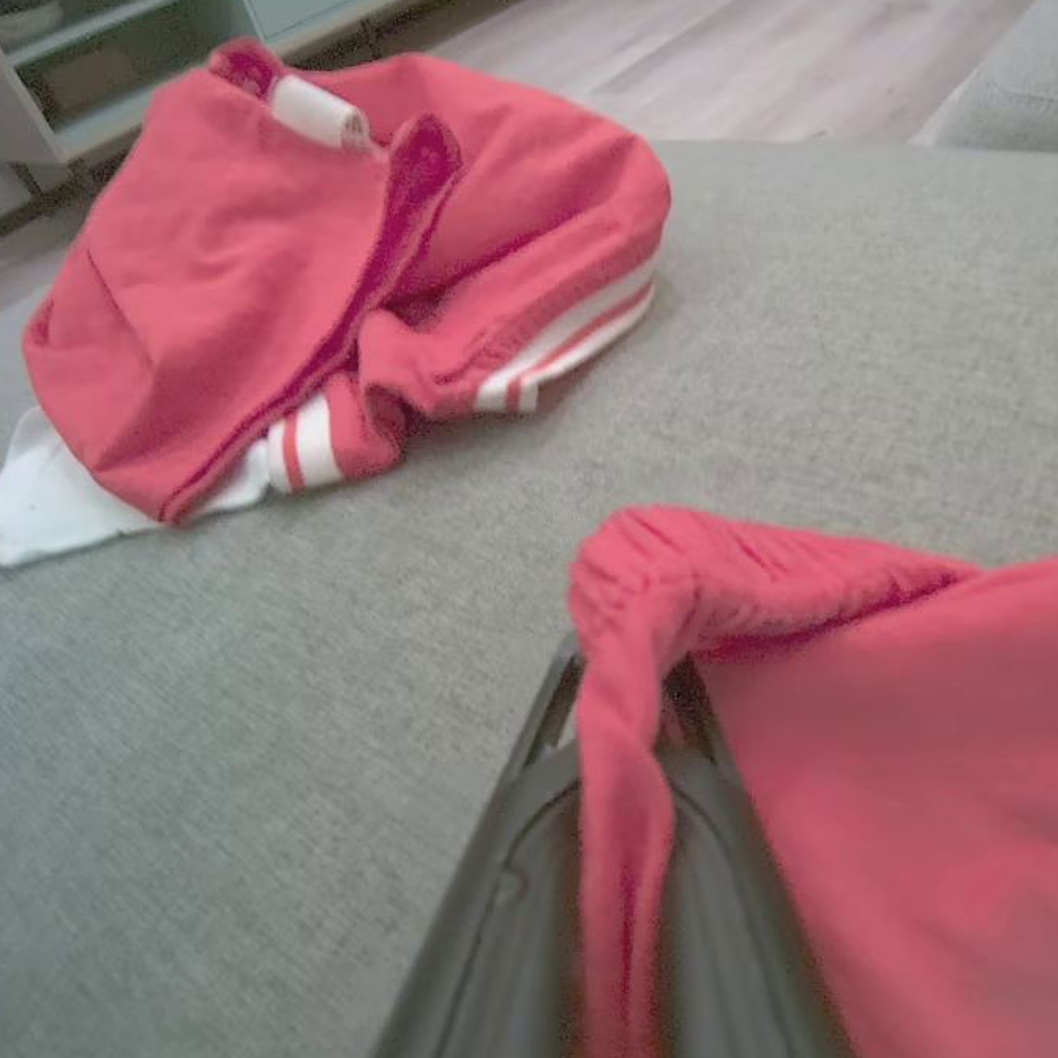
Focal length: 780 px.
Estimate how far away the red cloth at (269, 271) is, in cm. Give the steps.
Physical size ≈ 20.0 cm
Edge pixels: (30, 370), (620, 127)
Apparent size = √((620 − 30)² + (370 − 127)²) = 638 px
Distance = focal length × physical size ÷ apparent size = 780 × 20.0 ÷ 638 = 24.5 cm
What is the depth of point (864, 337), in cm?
20.0
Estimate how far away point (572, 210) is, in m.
0.233
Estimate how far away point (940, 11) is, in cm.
150.4
